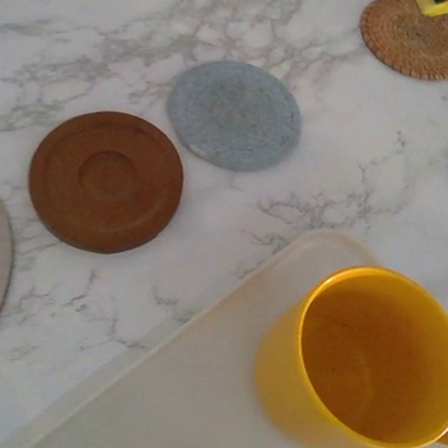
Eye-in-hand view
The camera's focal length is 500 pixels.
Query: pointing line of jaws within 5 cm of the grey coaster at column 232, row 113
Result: no
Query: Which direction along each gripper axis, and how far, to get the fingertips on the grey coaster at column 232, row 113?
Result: 2.3 cm right / 7.9 cm down / 30.6 cm forward
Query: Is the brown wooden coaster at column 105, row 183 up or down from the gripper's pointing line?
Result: down
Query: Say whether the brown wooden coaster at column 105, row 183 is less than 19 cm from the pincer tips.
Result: no
